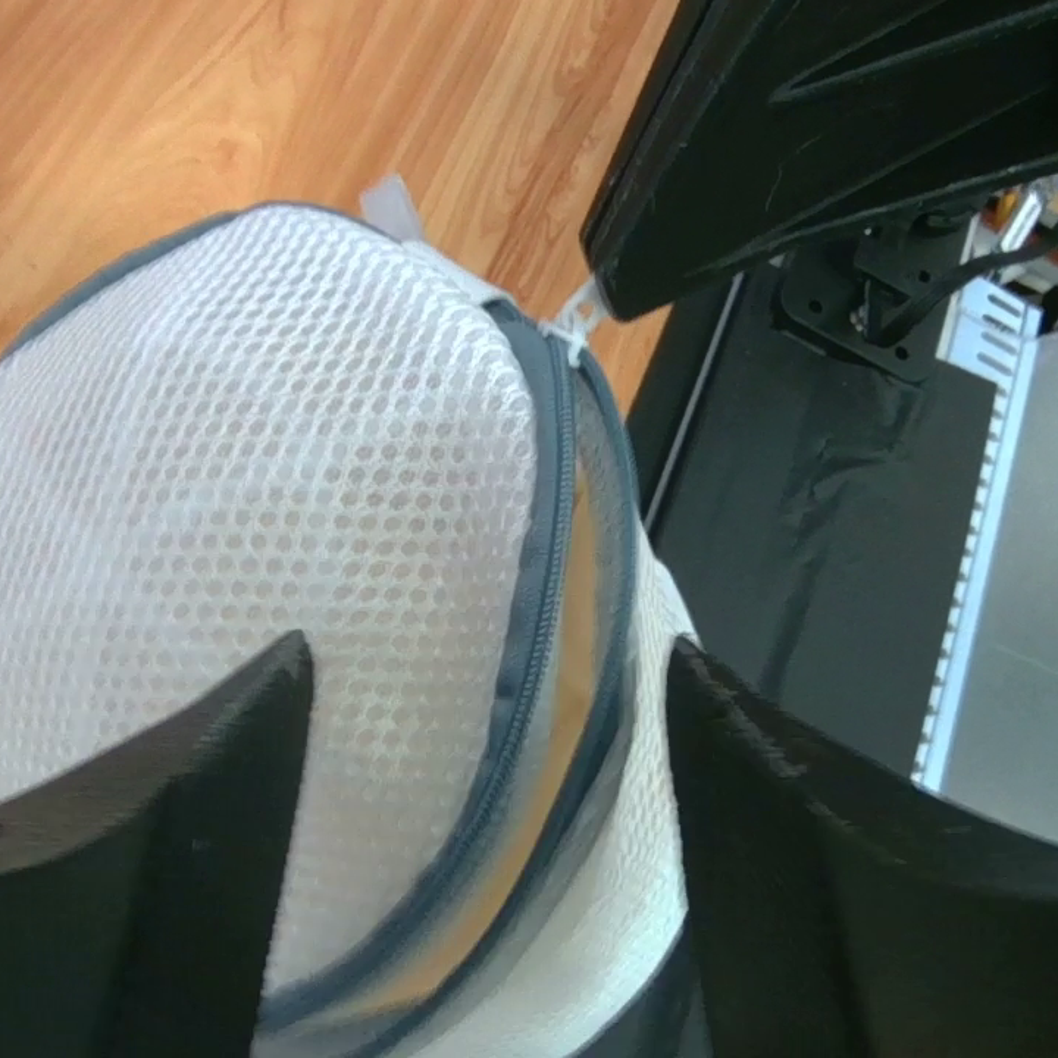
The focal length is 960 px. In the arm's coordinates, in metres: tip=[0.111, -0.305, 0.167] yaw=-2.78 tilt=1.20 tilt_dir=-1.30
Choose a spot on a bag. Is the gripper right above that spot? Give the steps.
Bag: pixel (284, 443)
Where the gripper would land: (486, 659)
Gap right in the image: about -0.034 m
Gap up in the image: about 0.035 m
Image right, in the arm's axes = (cos(yaw), sin(yaw)) = (cos(-2.78), sin(-2.78)) = (-0.935, -0.354)
Image up, in the arm's axes = (-sin(yaw), cos(yaw)) = (0.354, -0.935)
Move = gap right * image right + gap up * image up = -0.034 * (-0.935, -0.354) + 0.035 * (0.354, -0.935) = (0.044, -0.021) m
Target = tip + move = (0.111, -0.305) + (0.044, -0.021) = (0.155, -0.326) m
Length of the move = sqrt(0.044^2 + (-0.021)^2) = 0.049 m
Lined up (within 0.02 m)? 0.049 >= 0.02, so no
